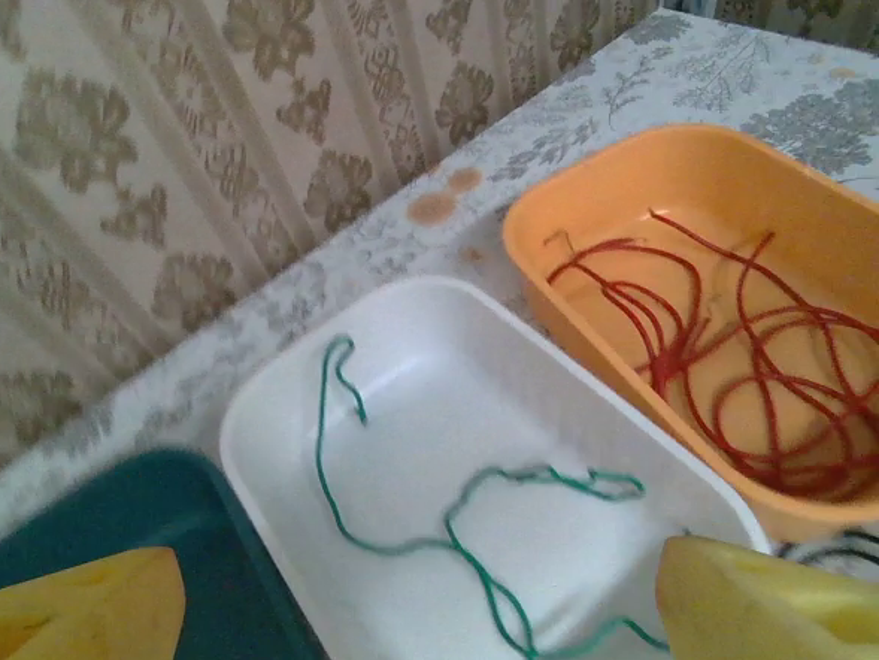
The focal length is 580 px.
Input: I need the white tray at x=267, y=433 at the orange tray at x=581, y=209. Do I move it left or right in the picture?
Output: right
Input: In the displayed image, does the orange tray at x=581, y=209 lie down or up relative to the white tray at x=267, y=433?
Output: up
